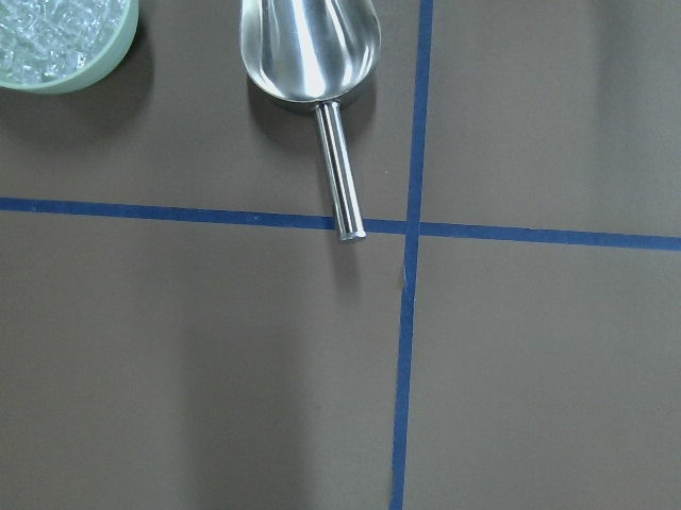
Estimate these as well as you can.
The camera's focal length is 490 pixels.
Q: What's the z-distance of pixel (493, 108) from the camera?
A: 372 millimetres
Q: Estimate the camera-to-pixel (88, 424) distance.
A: 366 millimetres
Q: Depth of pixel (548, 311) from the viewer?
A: 366 millimetres
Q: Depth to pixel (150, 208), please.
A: 372 millimetres
